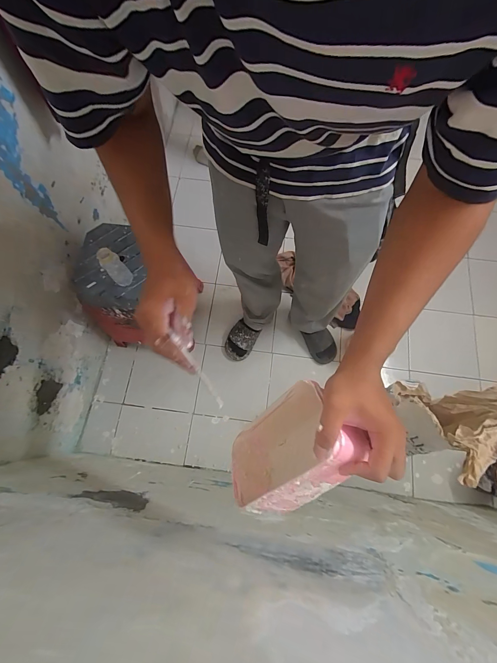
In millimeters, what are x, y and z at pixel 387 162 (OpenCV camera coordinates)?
(241, -295, 508)

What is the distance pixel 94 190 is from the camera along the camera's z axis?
107.3cm

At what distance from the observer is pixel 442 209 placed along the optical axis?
317 millimetres

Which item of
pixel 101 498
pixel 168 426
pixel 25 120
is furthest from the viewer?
pixel 168 426

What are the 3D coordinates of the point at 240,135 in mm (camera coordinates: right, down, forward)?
(-9, -232, 347)

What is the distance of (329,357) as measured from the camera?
1263 mm

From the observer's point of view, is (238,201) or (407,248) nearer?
(407,248)

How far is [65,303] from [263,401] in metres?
0.821

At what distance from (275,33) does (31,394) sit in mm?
1021

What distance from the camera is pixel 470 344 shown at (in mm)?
1304

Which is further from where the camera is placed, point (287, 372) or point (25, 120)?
point (287, 372)

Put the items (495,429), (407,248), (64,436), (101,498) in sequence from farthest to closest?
(64,436), (495,429), (101,498), (407,248)

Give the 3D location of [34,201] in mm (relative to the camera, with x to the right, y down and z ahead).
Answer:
(-602, -365, 822)

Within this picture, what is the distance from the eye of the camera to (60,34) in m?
0.222

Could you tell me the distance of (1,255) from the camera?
73.7 cm

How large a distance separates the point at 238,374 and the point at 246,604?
955 millimetres

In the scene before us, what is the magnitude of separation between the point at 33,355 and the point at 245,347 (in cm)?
73.4

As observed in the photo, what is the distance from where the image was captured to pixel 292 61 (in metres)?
0.221

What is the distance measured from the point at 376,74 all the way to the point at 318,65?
0.043m

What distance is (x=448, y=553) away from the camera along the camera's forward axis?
1.780ft

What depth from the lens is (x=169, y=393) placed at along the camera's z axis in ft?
4.069

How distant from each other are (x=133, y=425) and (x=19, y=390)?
45.1 centimetres

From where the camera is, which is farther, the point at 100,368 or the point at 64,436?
the point at 100,368
